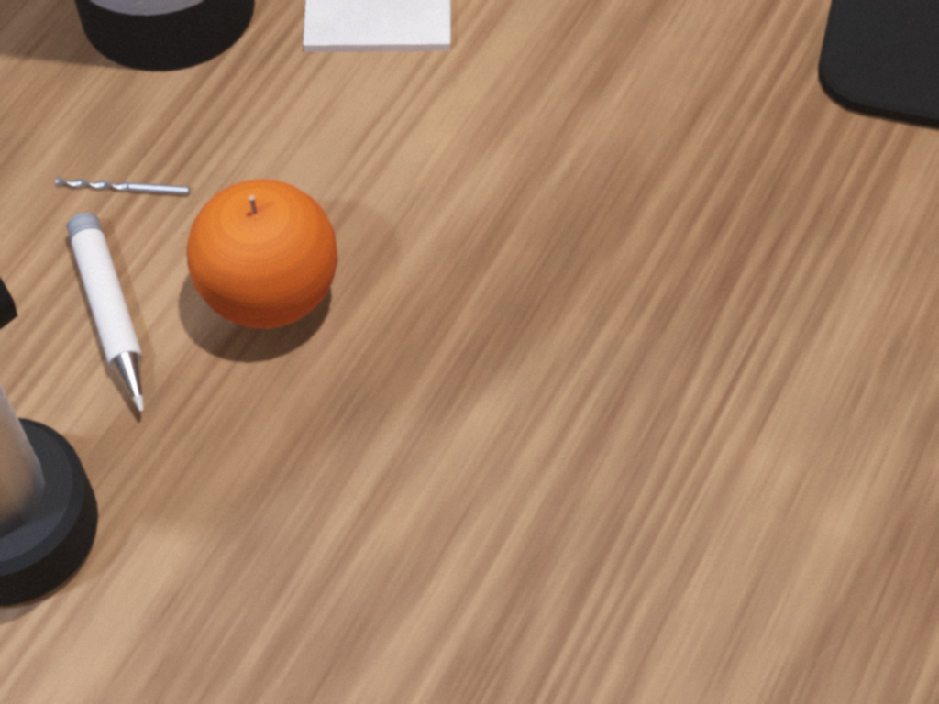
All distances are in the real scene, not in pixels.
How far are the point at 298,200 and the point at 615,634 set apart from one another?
0.224 m

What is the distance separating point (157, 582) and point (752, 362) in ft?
0.885

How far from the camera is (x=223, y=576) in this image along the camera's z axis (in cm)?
66.5

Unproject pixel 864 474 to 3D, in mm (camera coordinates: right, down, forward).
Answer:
(165, 51, 688)

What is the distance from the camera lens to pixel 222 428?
0.702m

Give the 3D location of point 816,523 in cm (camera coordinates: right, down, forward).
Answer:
(14.3, 7.1, 67.6)

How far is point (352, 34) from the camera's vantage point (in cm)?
81.3

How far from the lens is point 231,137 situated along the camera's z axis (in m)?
0.786

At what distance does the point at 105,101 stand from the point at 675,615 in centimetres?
37.2

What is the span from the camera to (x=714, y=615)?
2.148 ft

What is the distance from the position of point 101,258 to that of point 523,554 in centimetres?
23.2

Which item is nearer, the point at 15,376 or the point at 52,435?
the point at 52,435

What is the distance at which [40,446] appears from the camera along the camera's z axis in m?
0.658

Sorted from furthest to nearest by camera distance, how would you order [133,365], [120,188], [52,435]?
[120,188] > [133,365] > [52,435]

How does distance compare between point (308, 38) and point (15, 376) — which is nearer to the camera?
point (15, 376)

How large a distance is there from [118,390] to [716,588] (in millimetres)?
268

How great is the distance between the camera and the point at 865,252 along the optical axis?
748 mm

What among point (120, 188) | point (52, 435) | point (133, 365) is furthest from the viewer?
point (120, 188)

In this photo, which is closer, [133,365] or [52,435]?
[52,435]

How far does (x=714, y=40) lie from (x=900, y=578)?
0.295 meters

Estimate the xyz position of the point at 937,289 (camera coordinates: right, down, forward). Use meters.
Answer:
(0.210, -0.028, 0.737)

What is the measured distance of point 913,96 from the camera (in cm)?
78.3

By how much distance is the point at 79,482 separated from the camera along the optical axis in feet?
2.137
